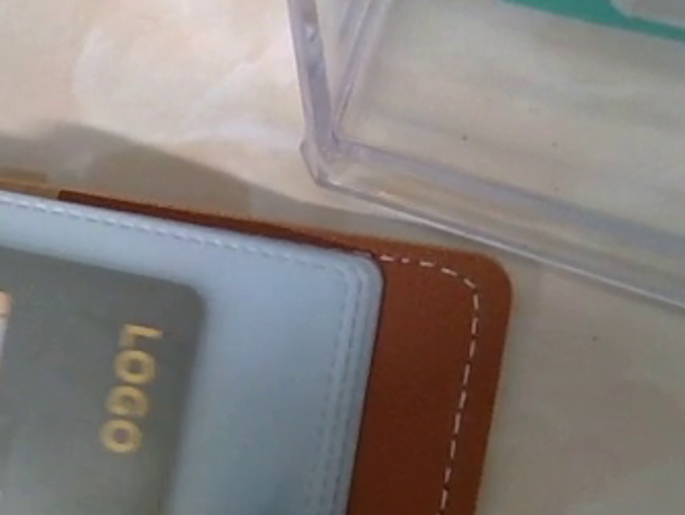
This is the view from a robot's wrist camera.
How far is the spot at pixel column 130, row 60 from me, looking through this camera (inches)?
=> around 4 in
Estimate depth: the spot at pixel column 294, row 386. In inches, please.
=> around 4 in
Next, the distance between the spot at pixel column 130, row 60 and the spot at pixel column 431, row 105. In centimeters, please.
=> around 4 cm
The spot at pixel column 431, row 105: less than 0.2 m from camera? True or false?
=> true
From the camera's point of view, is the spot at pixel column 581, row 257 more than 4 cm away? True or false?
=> true
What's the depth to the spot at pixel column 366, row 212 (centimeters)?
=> around 10 cm
